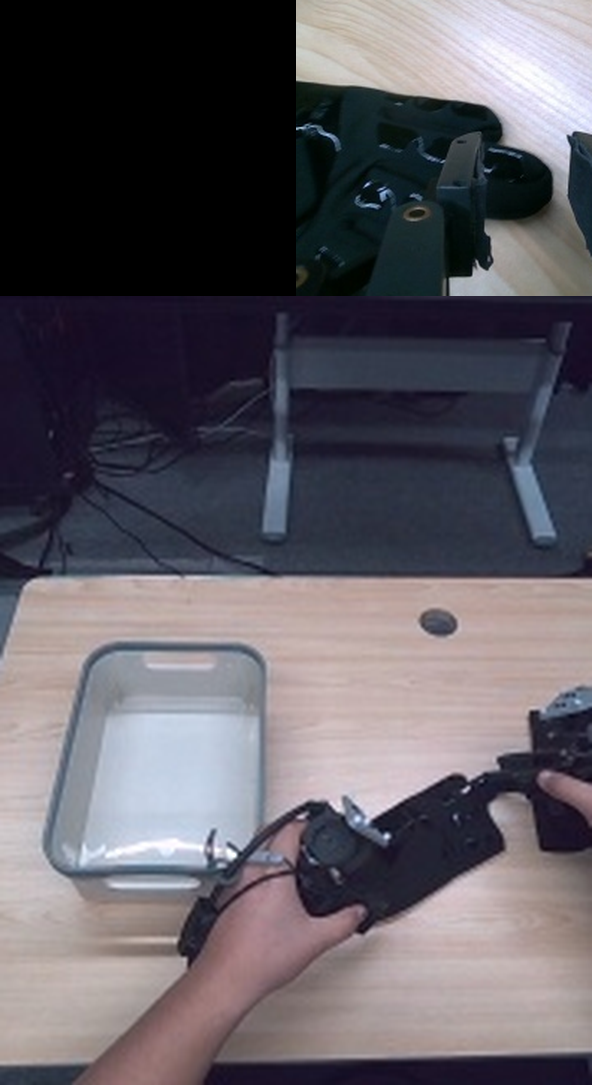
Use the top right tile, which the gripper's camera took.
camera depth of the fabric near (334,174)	148mm
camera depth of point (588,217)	78mm
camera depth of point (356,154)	147mm
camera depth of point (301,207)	146mm
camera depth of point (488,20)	168mm
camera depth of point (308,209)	145mm
